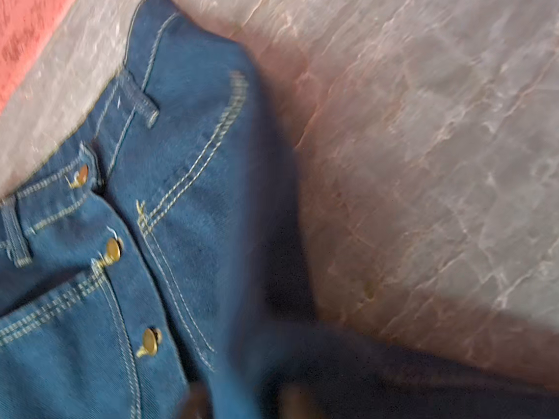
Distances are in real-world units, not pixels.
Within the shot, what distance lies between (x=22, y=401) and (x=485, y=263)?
0.999 feet

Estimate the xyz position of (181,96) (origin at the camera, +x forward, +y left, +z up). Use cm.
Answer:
(22.0, 6.8, 7.2)

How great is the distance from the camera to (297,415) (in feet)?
0.259

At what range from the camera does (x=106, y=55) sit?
0.287m

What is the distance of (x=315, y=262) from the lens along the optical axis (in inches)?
7.32

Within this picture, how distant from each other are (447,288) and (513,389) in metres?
0.040

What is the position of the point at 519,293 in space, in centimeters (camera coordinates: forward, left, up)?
(15.0, -9.7, -3.3)

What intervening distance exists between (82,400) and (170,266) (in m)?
0.117

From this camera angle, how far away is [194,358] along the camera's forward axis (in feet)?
0.648

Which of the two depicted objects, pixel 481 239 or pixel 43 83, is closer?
pixel 481 239

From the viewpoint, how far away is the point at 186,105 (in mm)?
218

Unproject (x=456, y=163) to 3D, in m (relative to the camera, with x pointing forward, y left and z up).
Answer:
(0.164, -0.080, 0.020)

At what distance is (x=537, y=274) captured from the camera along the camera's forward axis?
0.148m

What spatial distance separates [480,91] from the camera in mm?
164

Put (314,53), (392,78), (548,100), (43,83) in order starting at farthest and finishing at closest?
(43,83) → (314,53) → (392,78) → (548,100)

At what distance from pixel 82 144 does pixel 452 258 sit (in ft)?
0.902

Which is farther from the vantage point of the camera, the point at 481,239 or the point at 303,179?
the point at 303,179

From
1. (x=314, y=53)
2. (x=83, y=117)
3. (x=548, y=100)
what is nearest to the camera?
(x=548, y=100)

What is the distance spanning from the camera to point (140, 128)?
236mm

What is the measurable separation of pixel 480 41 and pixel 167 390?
24.5 cm

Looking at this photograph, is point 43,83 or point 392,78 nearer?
point 392,78

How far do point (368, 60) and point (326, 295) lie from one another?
120 millimetres

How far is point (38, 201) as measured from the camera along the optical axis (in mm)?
267
